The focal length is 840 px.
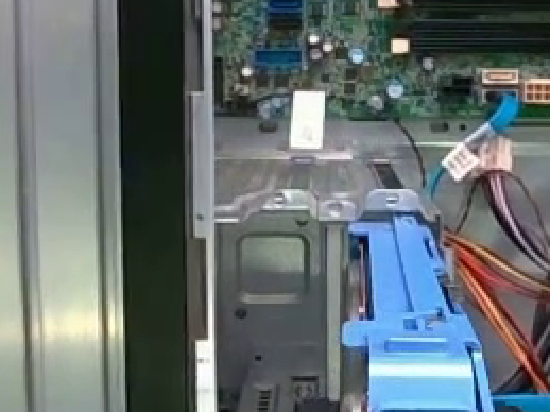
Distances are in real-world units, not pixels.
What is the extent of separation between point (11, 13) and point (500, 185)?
0.830 feet

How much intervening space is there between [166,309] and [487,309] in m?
0.16

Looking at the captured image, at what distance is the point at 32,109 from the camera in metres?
0.43

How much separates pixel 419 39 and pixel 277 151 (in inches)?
3.45

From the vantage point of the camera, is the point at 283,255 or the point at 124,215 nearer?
the point at 124,215

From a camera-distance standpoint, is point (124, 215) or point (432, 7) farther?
point (432, 7)

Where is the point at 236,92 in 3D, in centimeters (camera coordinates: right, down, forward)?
(-1.8, -5.4, 39.7)

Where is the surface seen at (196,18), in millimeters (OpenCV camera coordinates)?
(-23, -56, 249)

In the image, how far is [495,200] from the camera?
0.39 meters

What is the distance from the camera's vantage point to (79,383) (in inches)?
17.77

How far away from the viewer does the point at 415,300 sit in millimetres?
178

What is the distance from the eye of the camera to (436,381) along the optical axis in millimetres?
136

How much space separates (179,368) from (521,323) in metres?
0.18

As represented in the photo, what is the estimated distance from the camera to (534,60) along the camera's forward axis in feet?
1.27

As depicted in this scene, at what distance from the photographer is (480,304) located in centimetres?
36.2

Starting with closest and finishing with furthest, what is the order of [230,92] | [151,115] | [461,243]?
[151,115] → [461,243] → [230,92]

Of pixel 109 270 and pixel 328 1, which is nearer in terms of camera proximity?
pixel 328 1

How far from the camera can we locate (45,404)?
1.491 feet

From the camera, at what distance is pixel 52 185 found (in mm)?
433

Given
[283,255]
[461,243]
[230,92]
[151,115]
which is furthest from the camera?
[283,255]

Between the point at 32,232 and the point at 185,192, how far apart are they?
0.21 metres

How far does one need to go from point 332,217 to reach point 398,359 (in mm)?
127

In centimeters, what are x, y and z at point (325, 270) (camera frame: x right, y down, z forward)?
(2.6, 3.2, 43.0)
